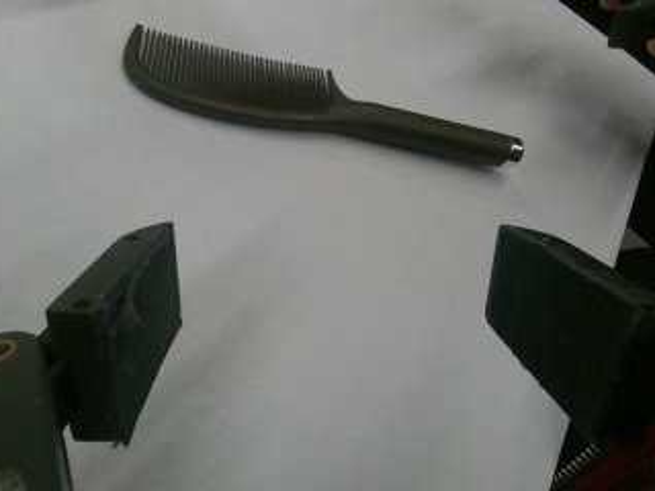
Query: Find the depth of the comb @ (306,97). Answer in a sentence.
Result: The camera depth at the comb @ (306,97) is 0.229m.
Query: Is it more than 0.22m from the camera to the point at (619,58)?
Result: yes
Query: From where this photo was taken, how far away is the point at (477,418)? Answer in a sentence.
Result: The camera depth at the point at (477,418) is 0.183m.
Query: In this picture, how far from the camera is the point at (175,471)? Answer in a sentence.
Result: The point at (175,471) appears at a camera distance of 0.125m.
Query: How far back from the lens is the point at (230,185)? Answer in a sentence.
Result: In this image, the depth of the point at (230,185) is roughly 0.187m.
Query: camera to the point at (512,113) distance pls
Answer in a sentence.
Result: The distance from the camera to the point at (512,113) comes out to 0.329m.
Query: Determine whether the point at (109,426) is positioned at a distance of less than 0.1m from the camera.
Result: yes
Query: Need depth of the point at (447,232) from the camera. Answer in a sentence.
Result: Seen from the camera, the point at (447,232) lies at a depth of 0.232m.
